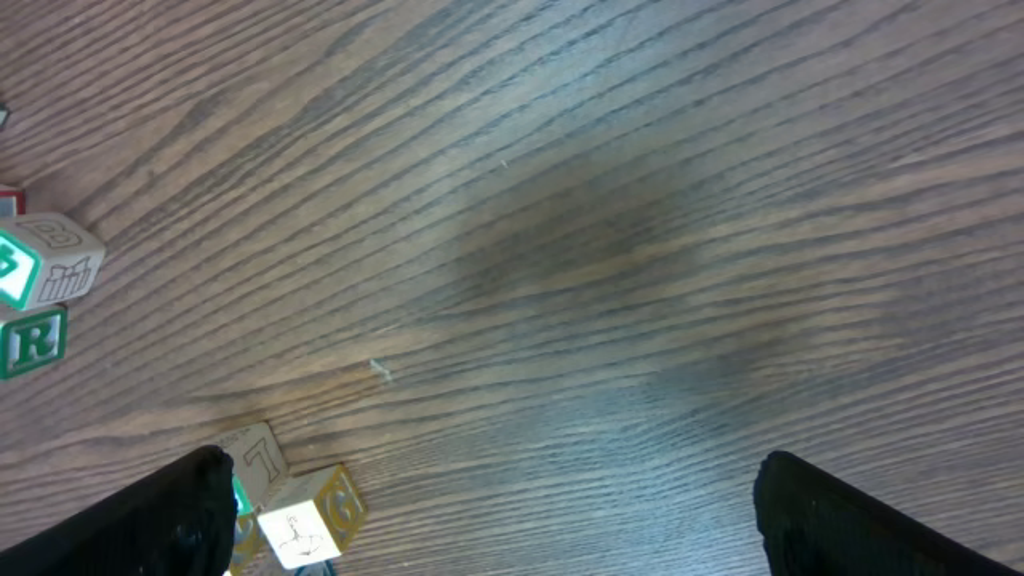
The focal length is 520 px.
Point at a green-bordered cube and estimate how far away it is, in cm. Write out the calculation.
Location: (52, 253)
Edges: (52, 213), (52, 303)
Span in pixels = 303 - 213 = 90 px
True span ~ 4.1 cm
Depth = focal length * true span / span in pixels = 520 * 4.1 / 90 = 23.7 cm
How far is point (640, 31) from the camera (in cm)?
18.5
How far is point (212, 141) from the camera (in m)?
0.22
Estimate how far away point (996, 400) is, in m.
0.20
